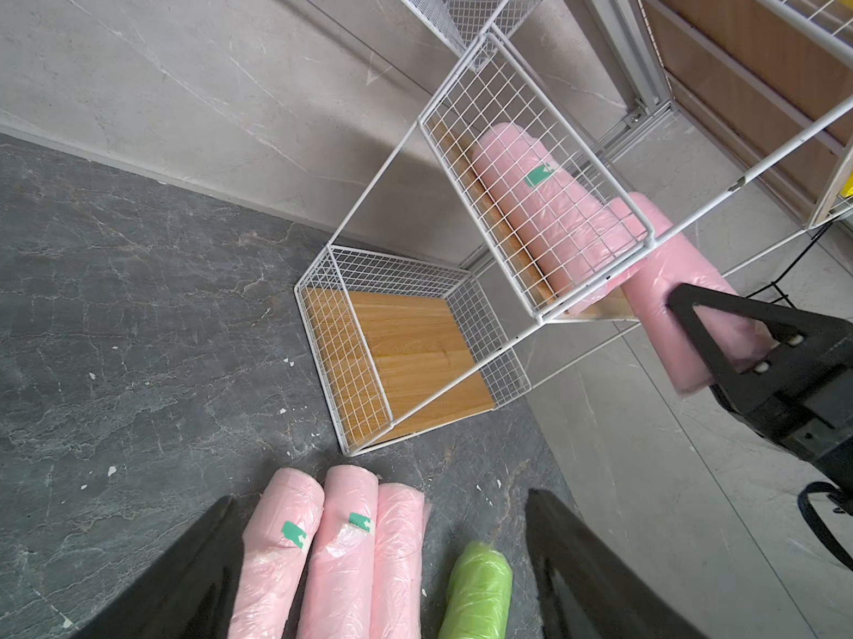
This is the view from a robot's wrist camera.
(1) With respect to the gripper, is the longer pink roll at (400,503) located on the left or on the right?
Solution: right
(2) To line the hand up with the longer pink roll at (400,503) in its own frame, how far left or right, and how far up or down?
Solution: right: 0.012 meters, down: 0.203 meters
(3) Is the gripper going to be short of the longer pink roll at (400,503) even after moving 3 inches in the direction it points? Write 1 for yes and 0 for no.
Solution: 1
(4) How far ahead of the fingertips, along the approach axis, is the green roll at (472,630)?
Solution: 0.099 meters
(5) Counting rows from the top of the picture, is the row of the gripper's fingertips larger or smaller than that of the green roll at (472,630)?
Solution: smaller
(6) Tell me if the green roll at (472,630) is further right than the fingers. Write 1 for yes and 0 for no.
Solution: 1
